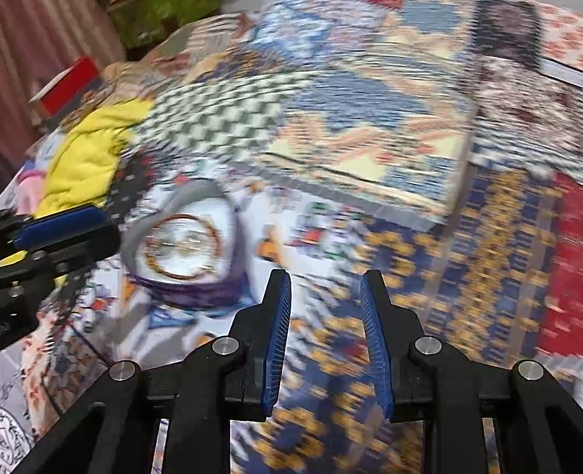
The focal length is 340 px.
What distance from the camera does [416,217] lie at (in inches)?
9.25

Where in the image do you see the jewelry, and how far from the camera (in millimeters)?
(183,247), 249 millimeters

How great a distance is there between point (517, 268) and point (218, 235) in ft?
0.726

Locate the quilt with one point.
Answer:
(470, 252)

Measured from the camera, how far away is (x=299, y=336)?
22.3 cm

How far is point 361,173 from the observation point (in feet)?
0.847

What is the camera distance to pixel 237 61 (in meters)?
0.523

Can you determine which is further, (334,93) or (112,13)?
(112,13)

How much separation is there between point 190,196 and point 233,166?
0.178ft

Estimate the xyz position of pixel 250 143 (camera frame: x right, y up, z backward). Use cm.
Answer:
(-4.0, 8.8, -31.5)

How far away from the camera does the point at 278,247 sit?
0.261 m

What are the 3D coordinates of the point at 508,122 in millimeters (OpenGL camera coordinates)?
(284, 145, -363)

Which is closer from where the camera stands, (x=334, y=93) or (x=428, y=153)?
(x=428, y=153)

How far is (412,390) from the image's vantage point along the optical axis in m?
0.069

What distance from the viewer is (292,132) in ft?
0.995

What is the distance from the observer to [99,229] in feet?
0.504

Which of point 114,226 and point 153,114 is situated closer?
point 114,226

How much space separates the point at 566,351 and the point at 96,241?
10.69 inches

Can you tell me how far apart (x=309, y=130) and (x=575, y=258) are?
250mm

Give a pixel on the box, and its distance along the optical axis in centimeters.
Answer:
(191,191), 27.4 centimeters
